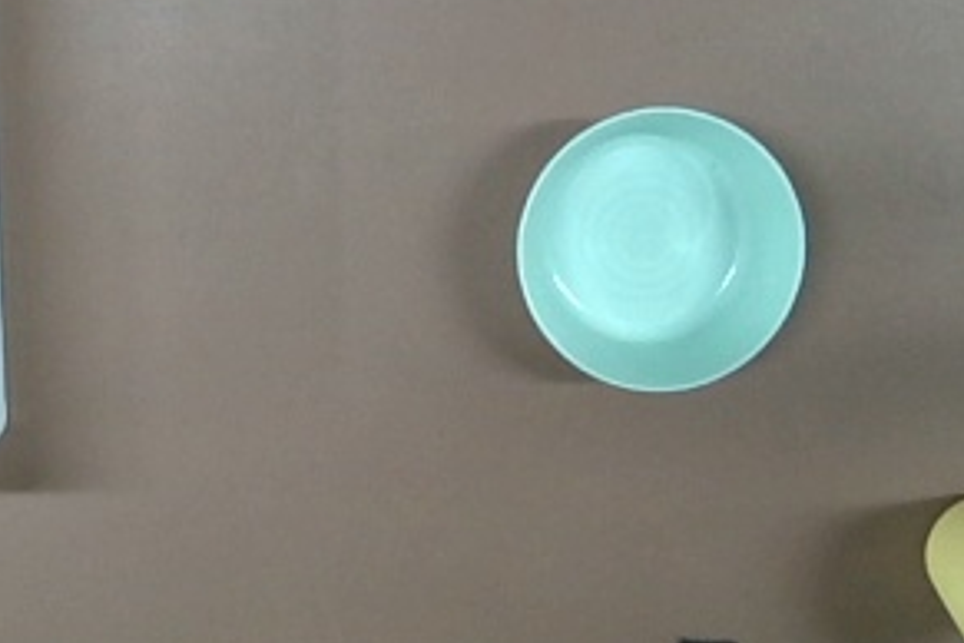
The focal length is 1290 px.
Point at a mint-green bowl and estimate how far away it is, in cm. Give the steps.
Position in the image: (657, 243)
Edge pixels: (518, 248), (803, 248)
Span in pixels = 803 − 518 = 285 px
Actual span ≈ 12.2 cm
Depth = focal length × actual span ÷ span in pixels = 1290 × 12.2 ÷ 285 = 55.2 cm
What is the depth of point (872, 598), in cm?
59.7
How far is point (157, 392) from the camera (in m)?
0.600
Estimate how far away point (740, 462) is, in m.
0.592
